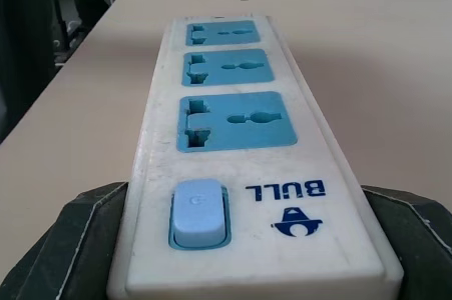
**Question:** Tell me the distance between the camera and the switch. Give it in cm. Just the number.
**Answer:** 7.6

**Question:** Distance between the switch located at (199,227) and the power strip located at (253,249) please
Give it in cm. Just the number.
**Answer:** 1.1

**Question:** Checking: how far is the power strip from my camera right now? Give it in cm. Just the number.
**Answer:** 7.6

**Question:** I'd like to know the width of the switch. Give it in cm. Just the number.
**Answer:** 1.0

